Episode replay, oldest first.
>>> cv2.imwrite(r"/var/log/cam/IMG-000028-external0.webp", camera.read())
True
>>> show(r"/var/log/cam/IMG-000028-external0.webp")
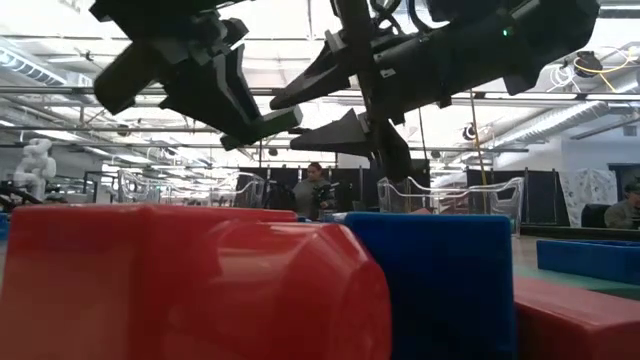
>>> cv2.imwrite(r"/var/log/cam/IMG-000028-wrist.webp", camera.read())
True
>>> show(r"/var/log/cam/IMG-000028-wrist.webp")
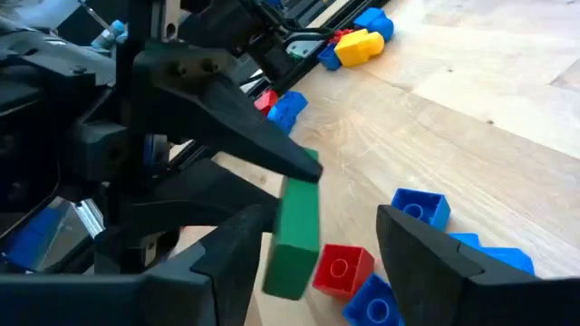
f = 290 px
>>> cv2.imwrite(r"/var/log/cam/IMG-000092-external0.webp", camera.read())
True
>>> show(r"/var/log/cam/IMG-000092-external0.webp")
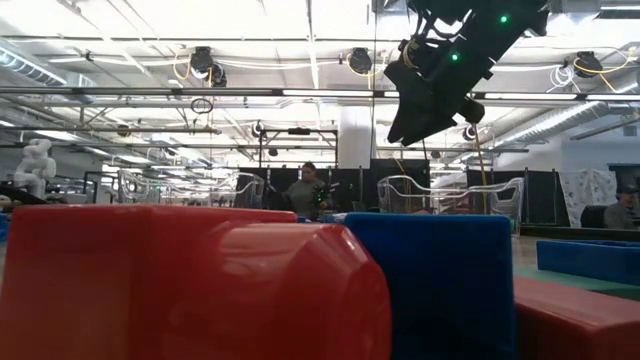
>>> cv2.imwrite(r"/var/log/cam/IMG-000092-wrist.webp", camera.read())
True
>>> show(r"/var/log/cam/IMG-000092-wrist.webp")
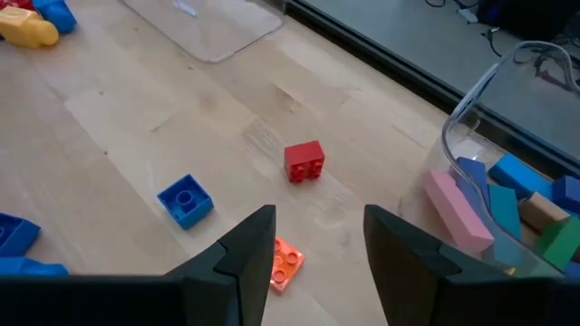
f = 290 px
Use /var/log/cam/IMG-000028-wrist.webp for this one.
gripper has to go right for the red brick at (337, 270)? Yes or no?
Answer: Yes
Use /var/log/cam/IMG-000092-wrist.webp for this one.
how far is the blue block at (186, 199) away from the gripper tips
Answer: The blue block at (186, 199) is located 6.8 in from the end effector's fingertips.
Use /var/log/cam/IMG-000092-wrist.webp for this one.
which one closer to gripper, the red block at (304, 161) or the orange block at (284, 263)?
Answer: Considering the red block at (304, 161) and the orange block at (284, 263), the one nearest the gripper tips turns out to be the orange block.
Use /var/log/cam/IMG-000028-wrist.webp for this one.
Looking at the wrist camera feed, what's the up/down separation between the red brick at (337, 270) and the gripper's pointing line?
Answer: The vertical component of the red brick at (337, 270)'s offset from the gripper axis, in the wrist image, is 3.3 in down.
